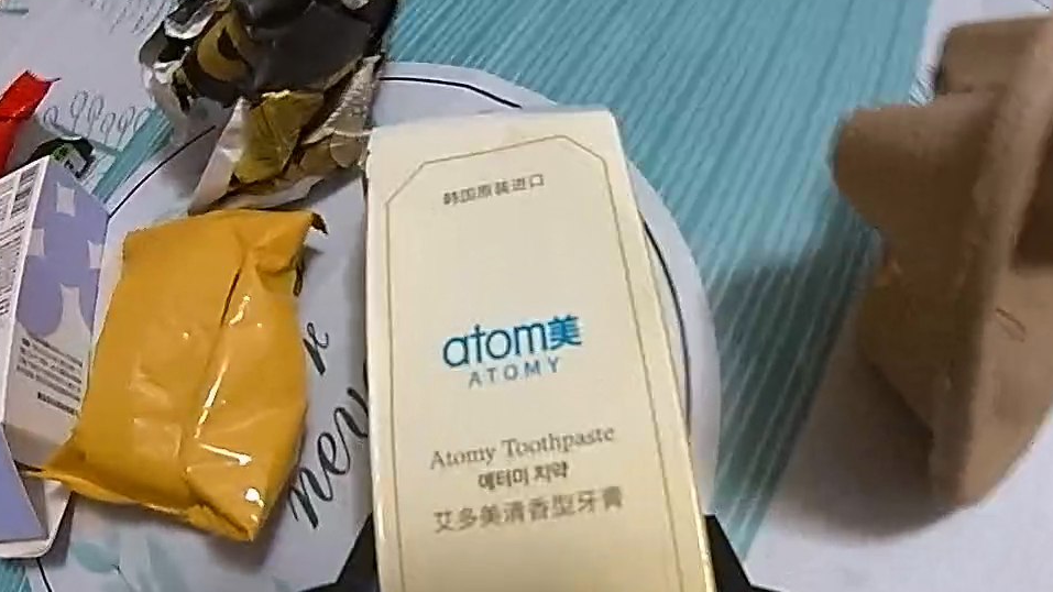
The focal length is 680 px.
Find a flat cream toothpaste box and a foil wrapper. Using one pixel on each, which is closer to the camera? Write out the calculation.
Flat cream toothpaste box: pixel (529, 412), depth ~ 10.3 cm
Foil wrapper: pixel (282, 59), depth ~ 13.6 cm
Comparison: 10.3 < 13.6
Answer: flat cream toothpaste box
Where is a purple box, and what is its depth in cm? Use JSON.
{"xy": [18, 335], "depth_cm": 13.4}
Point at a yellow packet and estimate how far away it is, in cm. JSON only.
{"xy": [199, 357], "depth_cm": 13.6}
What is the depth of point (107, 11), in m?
0.23
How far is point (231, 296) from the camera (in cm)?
14.1
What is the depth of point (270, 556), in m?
0.14
